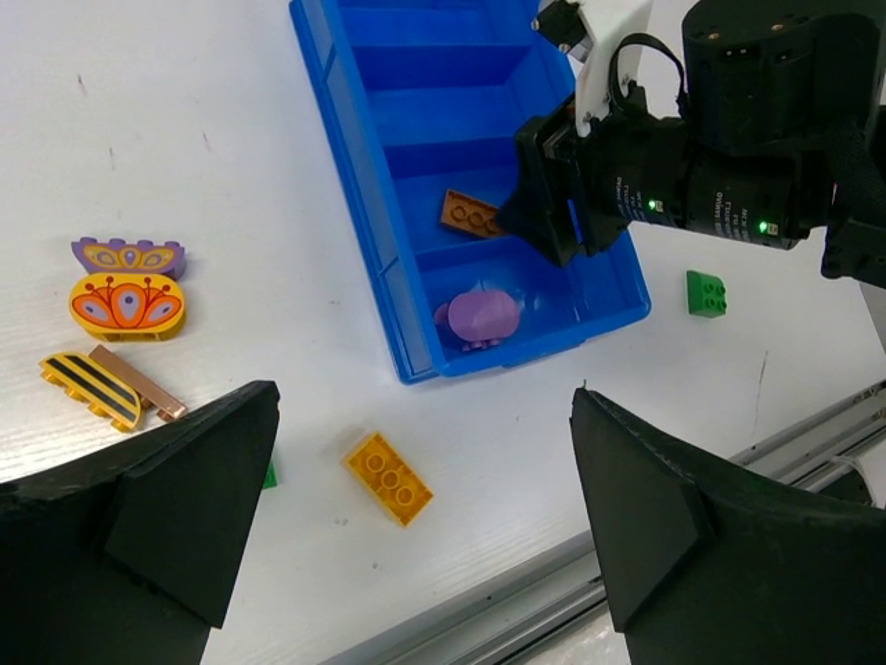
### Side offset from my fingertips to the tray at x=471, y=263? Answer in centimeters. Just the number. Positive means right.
+2.8

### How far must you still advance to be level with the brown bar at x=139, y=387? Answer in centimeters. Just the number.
10.0

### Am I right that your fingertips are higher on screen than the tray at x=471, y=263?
No

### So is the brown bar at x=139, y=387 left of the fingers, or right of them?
left

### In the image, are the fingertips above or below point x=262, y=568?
Above

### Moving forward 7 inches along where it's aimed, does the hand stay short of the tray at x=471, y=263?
Yes

